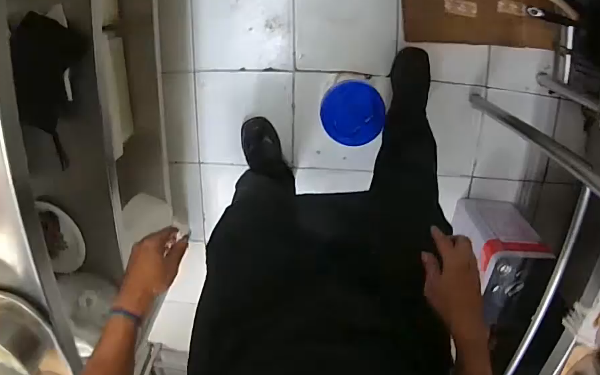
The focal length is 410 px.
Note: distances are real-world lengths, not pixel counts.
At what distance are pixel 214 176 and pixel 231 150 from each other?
110mm

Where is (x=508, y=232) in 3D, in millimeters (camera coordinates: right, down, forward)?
(604, 124, 1068)

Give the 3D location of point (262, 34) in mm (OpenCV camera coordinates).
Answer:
(-95, -431, 1107)

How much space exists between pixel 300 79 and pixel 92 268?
0.756 m

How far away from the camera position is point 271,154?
3.985ft

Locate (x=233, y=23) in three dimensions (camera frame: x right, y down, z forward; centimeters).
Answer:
(-17.6, -46.6, 109.4)

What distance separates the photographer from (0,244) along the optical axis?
1.392 feet

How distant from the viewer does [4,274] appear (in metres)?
0.439

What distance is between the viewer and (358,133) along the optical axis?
100.5 centimetres

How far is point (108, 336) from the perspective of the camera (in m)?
0.436

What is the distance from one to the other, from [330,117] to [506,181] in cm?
67.9

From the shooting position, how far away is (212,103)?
1194 mm

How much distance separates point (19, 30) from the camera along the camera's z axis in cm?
60.1

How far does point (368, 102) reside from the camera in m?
0.992

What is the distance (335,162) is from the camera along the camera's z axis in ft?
4.127
